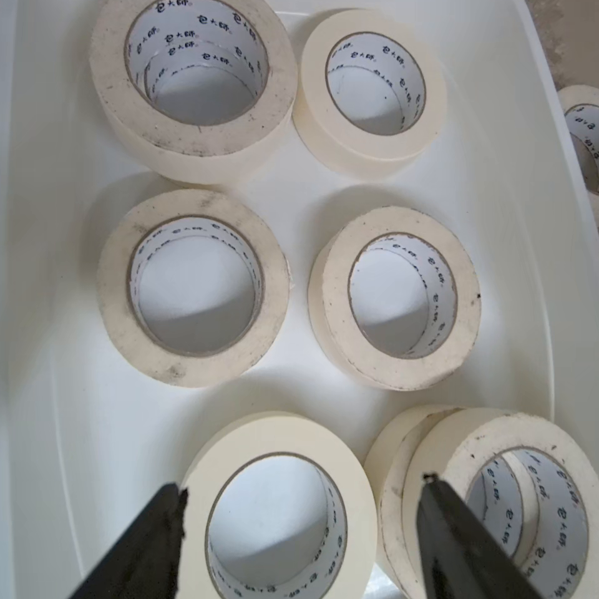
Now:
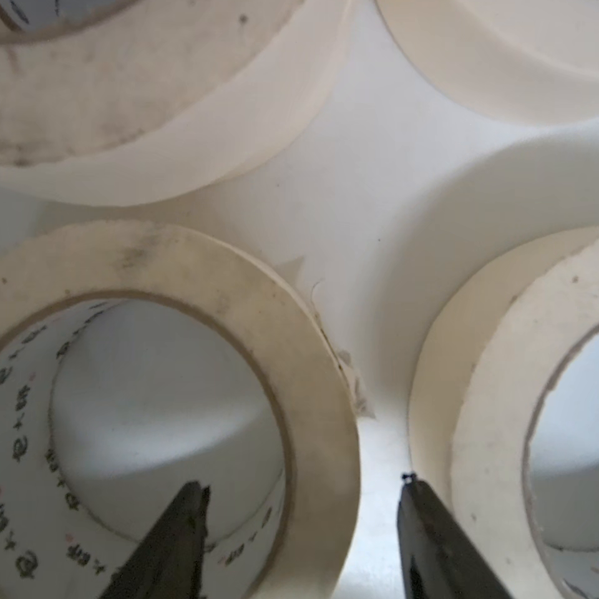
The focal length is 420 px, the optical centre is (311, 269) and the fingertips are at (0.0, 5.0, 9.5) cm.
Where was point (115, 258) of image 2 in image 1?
[198, 202]
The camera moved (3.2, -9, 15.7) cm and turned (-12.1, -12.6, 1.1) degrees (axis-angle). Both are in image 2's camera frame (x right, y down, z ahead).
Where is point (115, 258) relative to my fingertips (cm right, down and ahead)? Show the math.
Same point in image 1: (198, 202)
Lens distortion: small
Corrected for the turn = (198, 202) rotated by (12.1, 12.6, -1.1) degrees = (288, 112)
Disparity in x = 288 - 115 = 173 px
Pixels from centre = 288 - 311 = -23 px
Depth = (focal length * move right - pixels from centre * move ahead) / disparity = (420 * 3.2 - (-23) * 15.7) / 173 = (1344 - (-361.1)) / 173 = 1705.1 / 173 = 9.9 cm
Right of the camera = (x - centre x) * depth / focal length = (115 - 311) * 9.9 / 420 = -4.6 cm
Down from the camera = (y - centre y) * depth / focal length = (258 - 269) * 9.9 / 420 = -0.3 cm
Offset = (right, down, depth) - fingertips = (-4.6, -0.3, 9.9) - (0.0, 5.0, 9.5) = (-4.6, -5.3, 0.4) cm
If I closed now, would that point be between the fingertips? no
